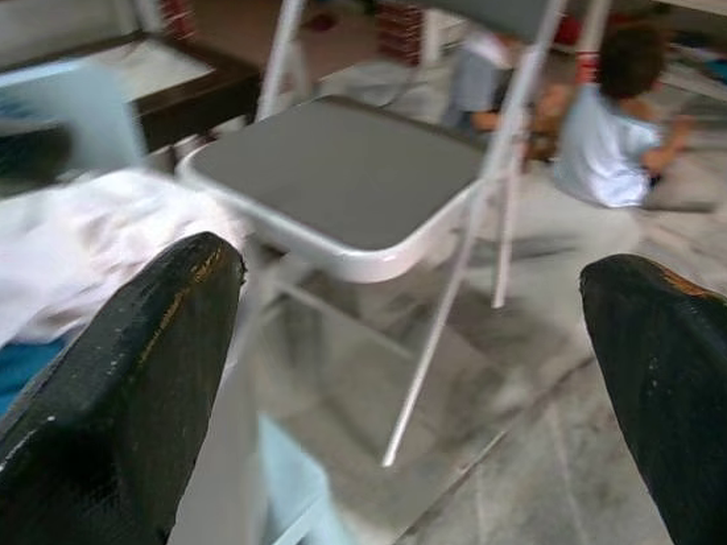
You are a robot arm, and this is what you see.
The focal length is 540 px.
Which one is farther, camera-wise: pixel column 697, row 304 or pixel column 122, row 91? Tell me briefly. It would be pixel column 122, row 91.
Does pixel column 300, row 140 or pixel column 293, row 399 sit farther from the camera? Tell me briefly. Pixel column 293, row 399 is further away.
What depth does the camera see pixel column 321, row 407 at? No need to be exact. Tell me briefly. Maybe 950 mm.
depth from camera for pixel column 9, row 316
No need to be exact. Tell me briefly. It's 232 mm away.
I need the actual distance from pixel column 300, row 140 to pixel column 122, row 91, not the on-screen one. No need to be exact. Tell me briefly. My estimate is 343 mm.
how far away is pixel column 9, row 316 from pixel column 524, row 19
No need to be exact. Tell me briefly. About 660 mm.
